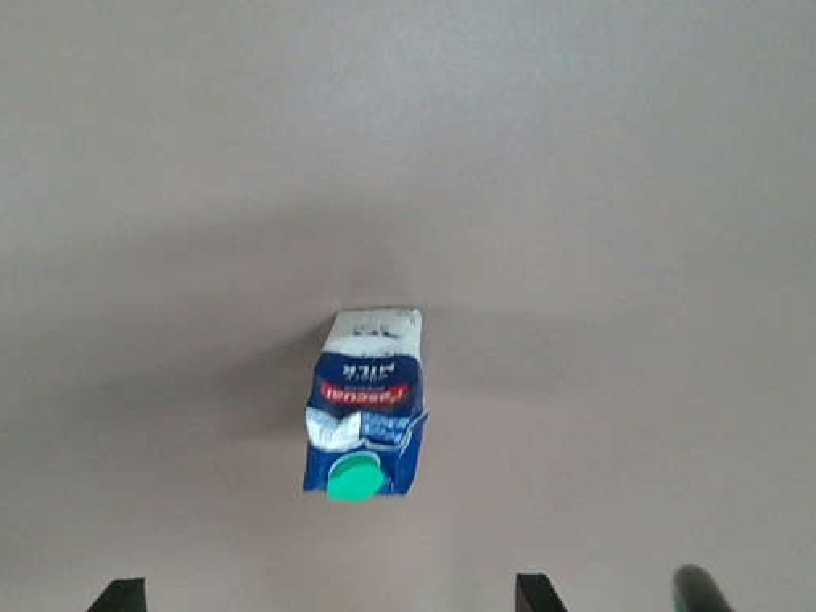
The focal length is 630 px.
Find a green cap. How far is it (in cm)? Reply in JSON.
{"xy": [356, 477], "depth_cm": 37.9}
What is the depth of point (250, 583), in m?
0.64
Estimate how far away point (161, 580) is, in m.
0.64
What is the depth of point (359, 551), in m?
0.63
